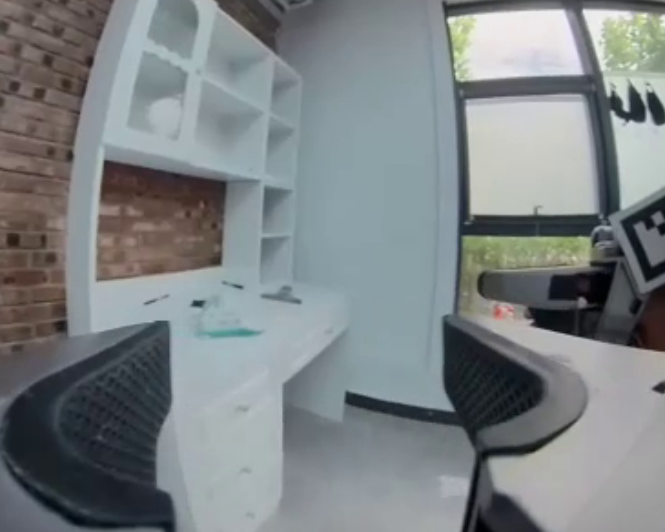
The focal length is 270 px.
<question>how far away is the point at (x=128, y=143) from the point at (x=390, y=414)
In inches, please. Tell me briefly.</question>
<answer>Just about 71.3 inches.</answer>
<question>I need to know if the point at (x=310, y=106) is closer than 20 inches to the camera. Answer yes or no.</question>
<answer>No</answer>
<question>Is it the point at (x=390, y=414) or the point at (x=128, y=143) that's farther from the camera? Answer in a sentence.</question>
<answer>The point at (x=390, y=414) is farther.</answer>
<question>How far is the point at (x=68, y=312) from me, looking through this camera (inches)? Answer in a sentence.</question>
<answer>That's 27.8 inches.</answer>
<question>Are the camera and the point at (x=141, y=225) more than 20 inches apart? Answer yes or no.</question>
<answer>Yes</answer>
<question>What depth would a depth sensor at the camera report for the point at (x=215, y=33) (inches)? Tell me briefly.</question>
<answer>Approximately 33.3 inches.</answer>
